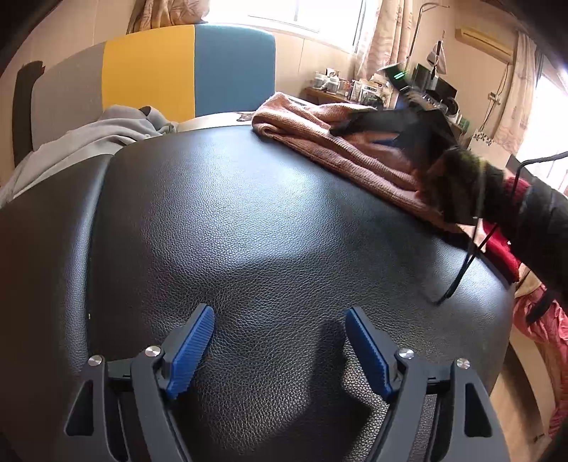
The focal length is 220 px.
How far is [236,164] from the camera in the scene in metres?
0.26

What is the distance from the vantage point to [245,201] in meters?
0.20

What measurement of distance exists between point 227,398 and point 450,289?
0.670 ft

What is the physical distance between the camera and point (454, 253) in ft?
0.65

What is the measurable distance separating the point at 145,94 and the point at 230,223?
0.82 meters

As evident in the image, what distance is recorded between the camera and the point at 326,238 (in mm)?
184

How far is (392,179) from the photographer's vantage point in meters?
0.27

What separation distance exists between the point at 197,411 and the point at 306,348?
0.237ft

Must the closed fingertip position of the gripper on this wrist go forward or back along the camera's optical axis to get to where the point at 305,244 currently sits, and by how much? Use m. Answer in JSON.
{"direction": "forward", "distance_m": 0.045}

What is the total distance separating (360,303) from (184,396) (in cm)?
12.7

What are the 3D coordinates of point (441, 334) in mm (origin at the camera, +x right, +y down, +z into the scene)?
(128, 69, 128)

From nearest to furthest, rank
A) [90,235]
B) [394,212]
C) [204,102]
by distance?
[90,235] < [394,212] < [204,102]

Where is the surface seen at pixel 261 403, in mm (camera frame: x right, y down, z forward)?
(-9, 81, 92)

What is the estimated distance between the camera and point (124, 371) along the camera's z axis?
2.38 inches

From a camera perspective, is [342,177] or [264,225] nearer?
[264,225]

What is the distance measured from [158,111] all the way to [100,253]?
0.70 metres

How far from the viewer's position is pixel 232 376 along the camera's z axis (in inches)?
3.97

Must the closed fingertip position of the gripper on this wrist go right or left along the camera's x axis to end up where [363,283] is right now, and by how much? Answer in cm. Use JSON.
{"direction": "right", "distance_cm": 6.4}

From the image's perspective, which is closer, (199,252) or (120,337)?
(120,337)

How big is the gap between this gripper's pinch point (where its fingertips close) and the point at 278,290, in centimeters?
1.4

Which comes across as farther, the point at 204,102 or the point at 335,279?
the point at 204,102

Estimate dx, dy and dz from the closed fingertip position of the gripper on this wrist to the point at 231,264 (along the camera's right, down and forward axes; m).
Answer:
(-0.034, -0.023, 0.022)

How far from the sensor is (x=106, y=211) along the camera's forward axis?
0.569 ft

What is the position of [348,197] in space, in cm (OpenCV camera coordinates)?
(7.9, -5.7, 23.7)

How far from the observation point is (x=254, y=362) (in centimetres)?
10.8

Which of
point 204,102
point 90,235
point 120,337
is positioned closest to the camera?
point 120,337

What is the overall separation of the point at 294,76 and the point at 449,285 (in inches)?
55.66
